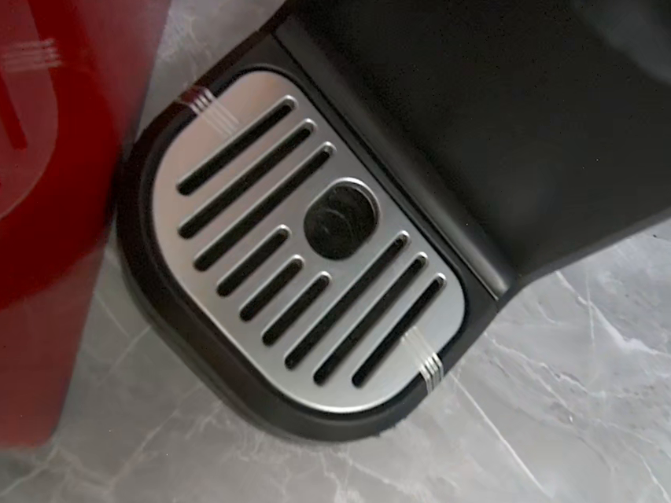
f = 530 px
**From this vantage point, how far off is point x=506, y=49 (mm)? Digits only.**
142

**Do you think point x=426, y=467 or point x=38, y=394 is closer to the camera?**
point x=38, y=394

**From the camera, how far is point x=448, y=424 (mm)? Digits only.**
190

**Work out how far point x=26, y=431 is from the camera's viewpoint. (in mm) Digits only.**
147

**which is nearer, point x=180, y=335 or point x=576, y=321**
point x=180, y=335

